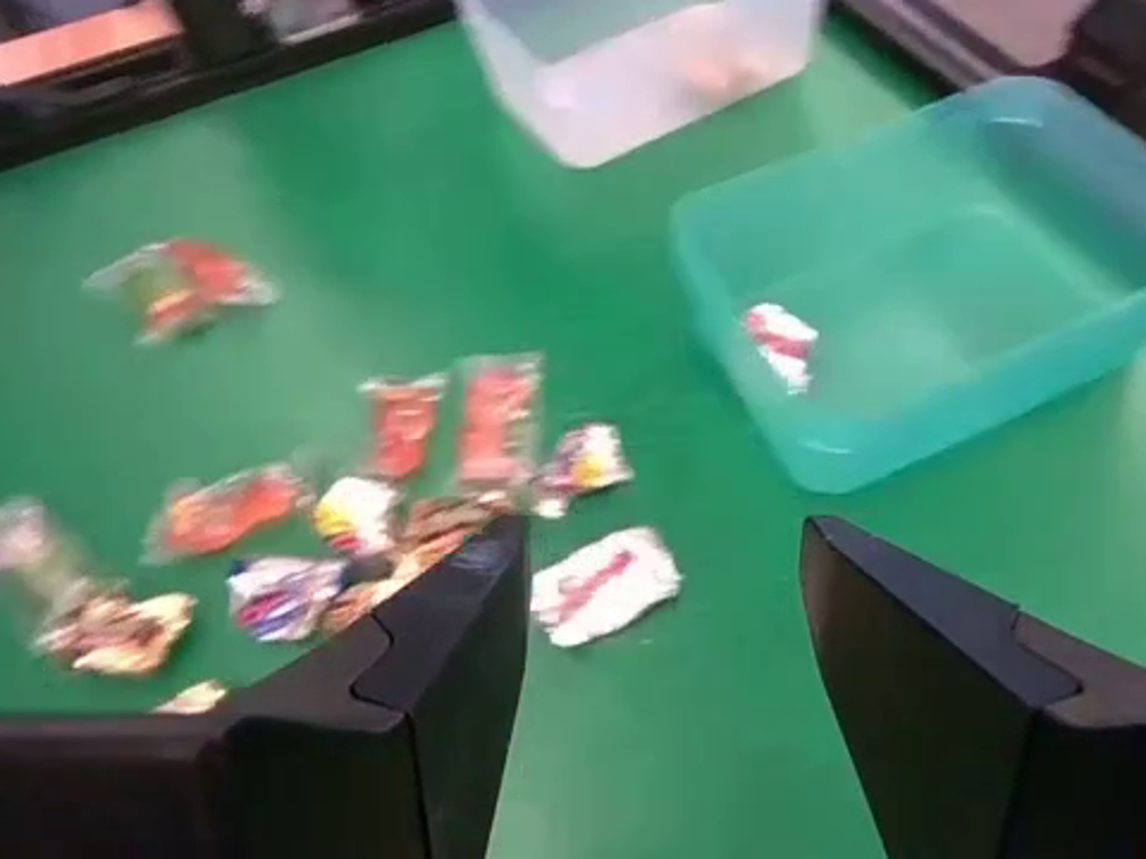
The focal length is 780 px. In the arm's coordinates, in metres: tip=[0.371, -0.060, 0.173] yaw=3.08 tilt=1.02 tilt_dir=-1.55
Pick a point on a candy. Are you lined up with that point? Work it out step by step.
Candy: at (612, 581)
Where the gripper would land if lowered vertically: (718, 818)
Error right in the image ~ -0.033 m
Error up in the image ~ 0.079 m
Image right, in the arm's axes = (cos(yaw), sin(yaw)) = (cos(3.08), sin(3.08)) = (-0.998, 0.062)
Image up, in the arm's axes = (-sin(yaw), cos(yaw)) = (-0.062, -0.998)
Move = error right * image right + error up * image up = -0.033 * (-0.998, 0.062) + 0.079 * (-0.062, -0.998) = (0.028, -0.081) m
Goal = tip + move = (0.371, -0.060) + (0.028, -0.081) = (0.399, -0.141) m
Length of the move = sqrt(0.028**2 + (-0.081)**2) = 0.086 m
Lined up (within 0.02 m)? 0.086 >= 0.02, so no
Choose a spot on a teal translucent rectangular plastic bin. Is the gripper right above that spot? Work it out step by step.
Teal translucent rectangular plastic bin: at (989, 242)
Where the gripper would land if lowered vertically: (718, 818)
Error right in the image ~ 0.146 m
Error up in the image ~ 0.245 m
Image right, in the arm's axes = (cos(yaw), sin(yaw)) = (cos(3.08), sin(3.08)) = (-0.998, 0.062)
Image up, in the arm's axes = (-sin(yaw), cos(yaw)) = (-0.062, -0.998)
Move = error right * image right + error up * image up = 0.146 * (-0.998, 0.062) + 0.245 * (-0.062, -0.998) = (-0.161, -0.235) m
Goal = tip + move = (0.371, -0.060) + (-0.161, -0.235) = (0.210, -0.295) m
Length of the move = sqrt((-0.161)**2 + (-0.235)**2) = 0.285 m
Lined up (within 0.02 m)? 0.285 >= 0.02, so no
